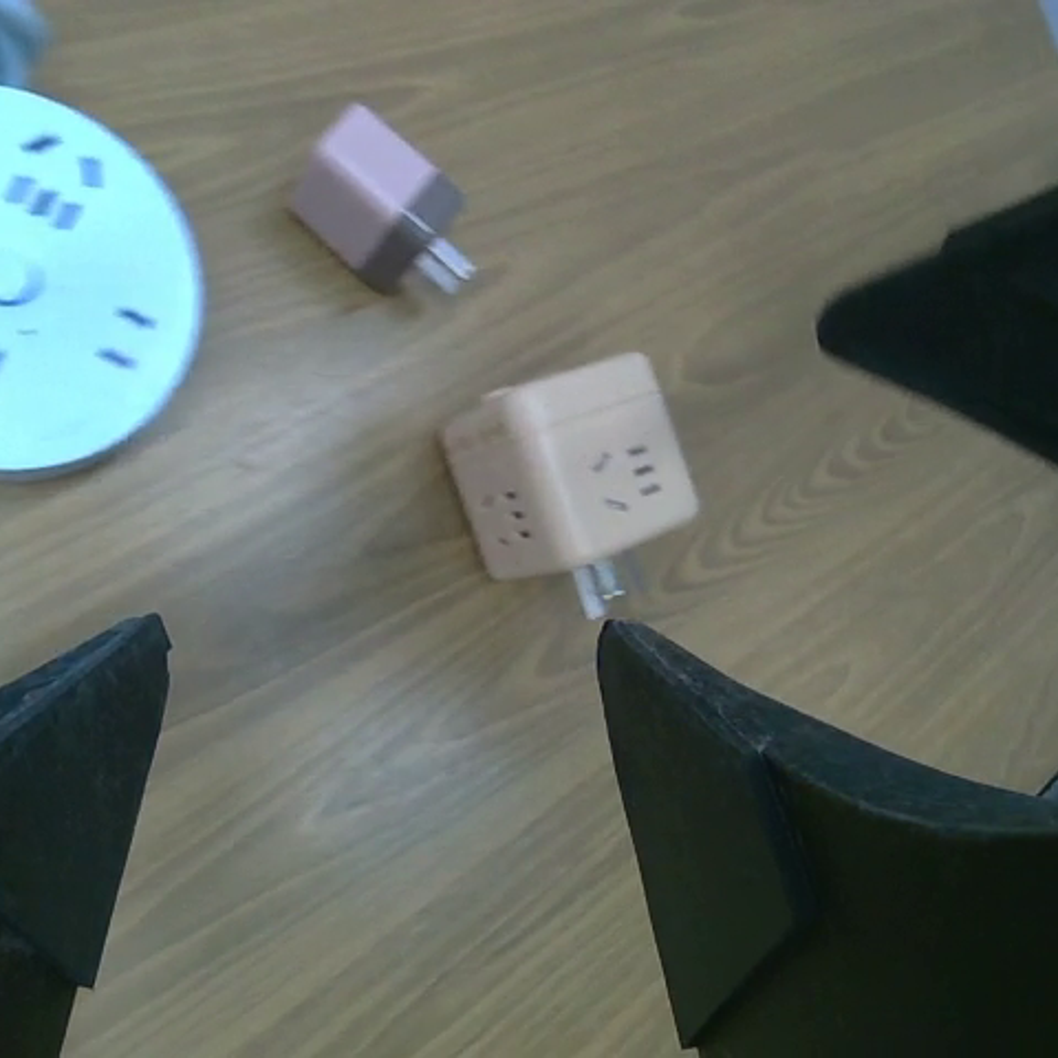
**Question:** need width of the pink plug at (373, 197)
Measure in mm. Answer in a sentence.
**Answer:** The true width of the pink plug at (373, 197) is 42 millimeters.

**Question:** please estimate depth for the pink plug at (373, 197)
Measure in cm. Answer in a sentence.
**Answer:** Measured from the camera, the pink plug at (373, 197) is 25.7 centimeters away.

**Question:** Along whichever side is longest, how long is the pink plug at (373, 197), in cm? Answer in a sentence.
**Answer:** Judging from the image, the pink plug at (373, 197) is about 6.1 centimeters long.

